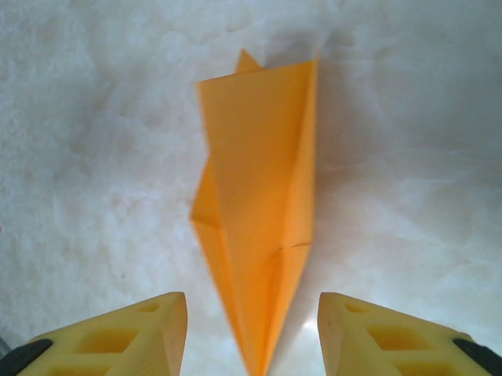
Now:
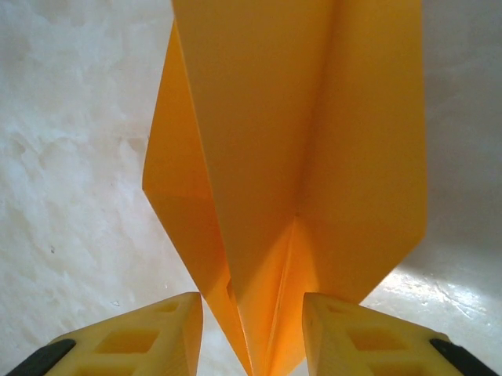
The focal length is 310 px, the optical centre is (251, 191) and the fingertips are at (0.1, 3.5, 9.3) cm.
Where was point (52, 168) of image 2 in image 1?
[134, 216]
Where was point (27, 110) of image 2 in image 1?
[125, 178]
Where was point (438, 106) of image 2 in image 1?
[353, 183]
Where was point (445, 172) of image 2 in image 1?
[361, 223]
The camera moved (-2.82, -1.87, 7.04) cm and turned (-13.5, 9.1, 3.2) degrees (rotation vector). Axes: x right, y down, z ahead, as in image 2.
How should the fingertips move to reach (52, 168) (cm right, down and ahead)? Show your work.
Match in image 1: (134, 216)
Lens distortion: small, but the parallax is too slight for a reliable depth
Estimated depth ≈ 17.6 cm
Right of the camera ≈ -11.5 cm
Down from the camera ≈ -1.3 cm
Offset = (right, down, depth) - fingertips = (-11.5, -1.3, 17.6) - (0.1, 3.5, 9.3) = (-11.6, -4.8, 8.3) cm
Is that point where the fingertips would close? no
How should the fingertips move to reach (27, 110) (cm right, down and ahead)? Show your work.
Match in image 1: (125, 178)
Lens distortion: too large to triangulate
Estimated depth ≈ 17.1 cm
Right of the camera ≈ -12.6 cm
Down from the camera ≈ -4.6 cm
Offset = (right, down, depth) - fingertips = (-12.6, -4.6, 17.1) - (0.1, 3.5, 9.3) = (-12.7, -8.1, 7.8) cm
Is that point where the fingertips would close? no
